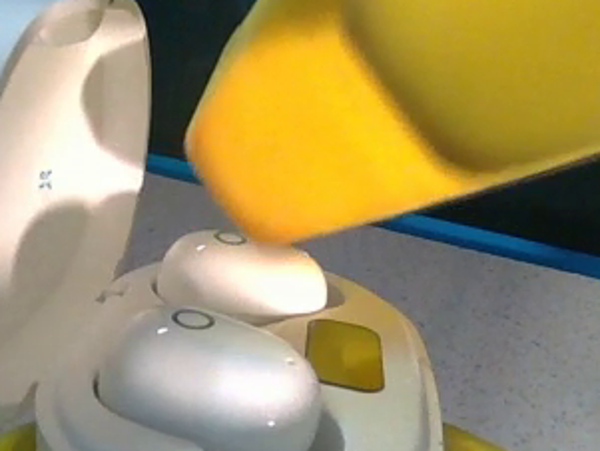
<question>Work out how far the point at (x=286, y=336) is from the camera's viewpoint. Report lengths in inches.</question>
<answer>Estimated at 3.4 in.</answer>
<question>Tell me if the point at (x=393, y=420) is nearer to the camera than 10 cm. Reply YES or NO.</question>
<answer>YES</answer>
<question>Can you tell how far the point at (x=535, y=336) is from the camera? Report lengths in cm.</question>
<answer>It's 56.9 cm away.</answer>
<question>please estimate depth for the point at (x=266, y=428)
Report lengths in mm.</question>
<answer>I'd say 68 mm.</answer>
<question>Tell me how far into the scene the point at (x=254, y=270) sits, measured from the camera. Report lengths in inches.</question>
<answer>It's about 3.6 in away.</answer>
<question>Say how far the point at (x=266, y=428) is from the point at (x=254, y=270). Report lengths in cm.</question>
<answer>2.6 cm or so.</answer>
